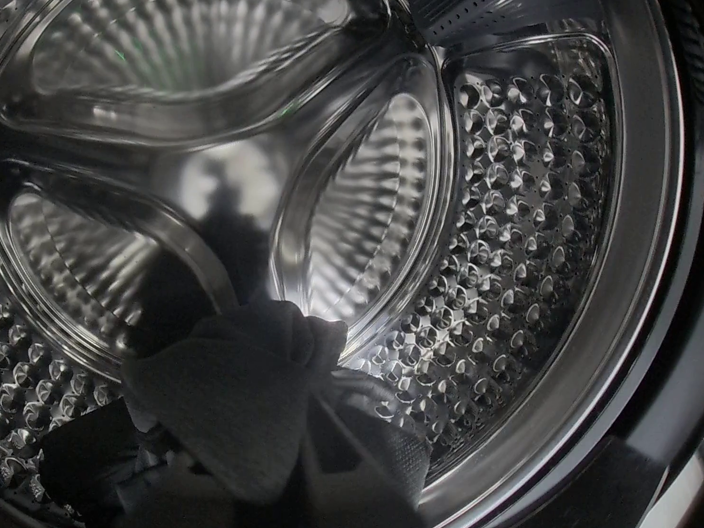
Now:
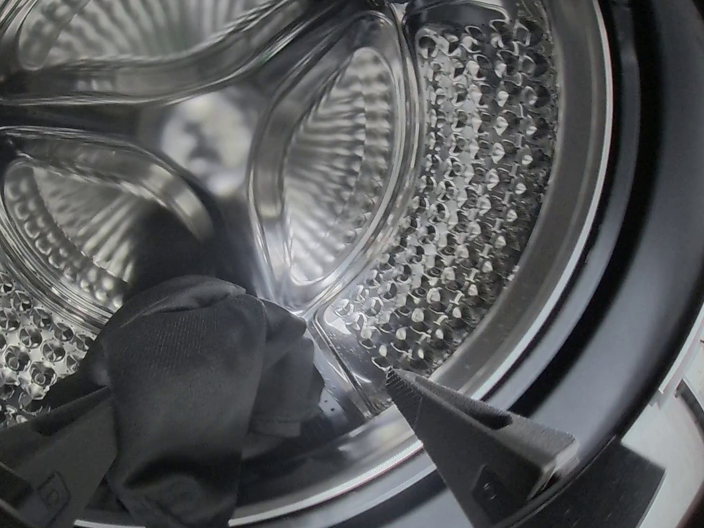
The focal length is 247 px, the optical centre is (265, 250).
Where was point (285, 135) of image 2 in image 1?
[319, 182]
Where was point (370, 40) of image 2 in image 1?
[409, 85]
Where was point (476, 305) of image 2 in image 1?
[503, 381]
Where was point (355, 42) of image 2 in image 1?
[395, 87]
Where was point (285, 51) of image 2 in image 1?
[321, 94]
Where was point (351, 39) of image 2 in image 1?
[390, 83]
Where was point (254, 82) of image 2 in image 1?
[284, 125]
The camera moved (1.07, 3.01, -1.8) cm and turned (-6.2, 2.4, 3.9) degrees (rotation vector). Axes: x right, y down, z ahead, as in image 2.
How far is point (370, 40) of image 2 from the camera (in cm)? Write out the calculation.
Same point in image 1: (409, 85)
Lens distortion: too large to triangulate
Depth: about 20.5 cm
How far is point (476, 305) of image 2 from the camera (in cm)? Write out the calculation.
Same point in image 1: (503, 381)
Lens distortion: too large to triangulate
Depth: about 17.5 cm
